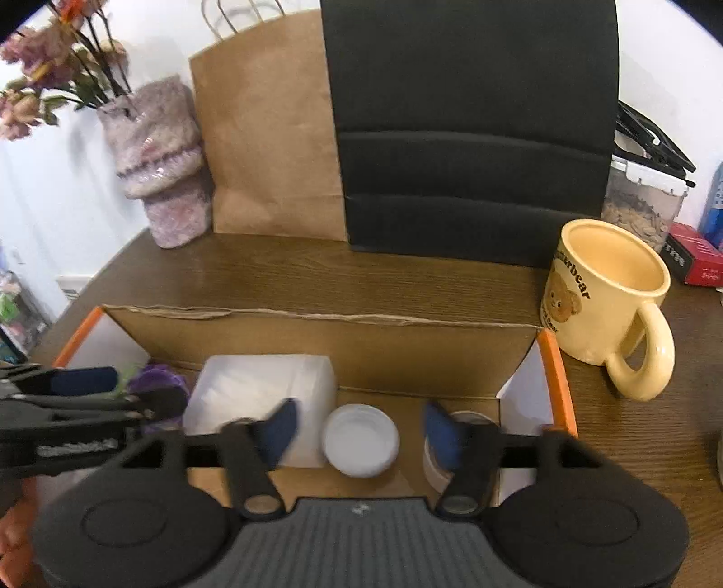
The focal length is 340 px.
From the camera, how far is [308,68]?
0.260 meters

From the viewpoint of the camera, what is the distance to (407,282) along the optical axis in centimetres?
31.0

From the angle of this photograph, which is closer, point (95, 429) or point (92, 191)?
point (95, 429)

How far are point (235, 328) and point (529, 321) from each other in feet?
0.742

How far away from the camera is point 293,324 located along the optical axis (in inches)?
7.52

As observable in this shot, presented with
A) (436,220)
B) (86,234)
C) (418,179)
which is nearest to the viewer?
(418,179)

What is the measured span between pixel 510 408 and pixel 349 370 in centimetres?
10.2

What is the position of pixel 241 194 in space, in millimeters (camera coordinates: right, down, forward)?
(-155, -169, 387)

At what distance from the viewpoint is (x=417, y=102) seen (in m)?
0.233

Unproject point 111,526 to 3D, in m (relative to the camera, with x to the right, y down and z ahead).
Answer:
(-0.045, 0.035, 0.039)

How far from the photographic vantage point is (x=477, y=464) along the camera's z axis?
0.071 m

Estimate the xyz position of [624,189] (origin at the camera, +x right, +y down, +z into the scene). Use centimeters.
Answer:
(24.6, -12.9, 22.5)

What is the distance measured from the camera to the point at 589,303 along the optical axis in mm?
188

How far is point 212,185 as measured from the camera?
427 millimetres

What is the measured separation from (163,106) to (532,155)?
1.359ft

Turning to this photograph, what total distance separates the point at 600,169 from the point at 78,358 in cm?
46.2

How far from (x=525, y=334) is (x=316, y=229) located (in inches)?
10.80

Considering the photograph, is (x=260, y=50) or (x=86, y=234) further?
(x=86, y=234)

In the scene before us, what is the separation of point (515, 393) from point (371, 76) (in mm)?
266

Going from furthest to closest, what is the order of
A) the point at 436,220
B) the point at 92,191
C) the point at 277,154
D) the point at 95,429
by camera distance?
the point at 92,191 → the point at 277,154 → the point at 436,220 → the point at 95,429

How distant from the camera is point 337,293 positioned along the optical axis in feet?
1.016

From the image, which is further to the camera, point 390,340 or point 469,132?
point 469,132

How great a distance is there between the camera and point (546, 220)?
266 millimetres
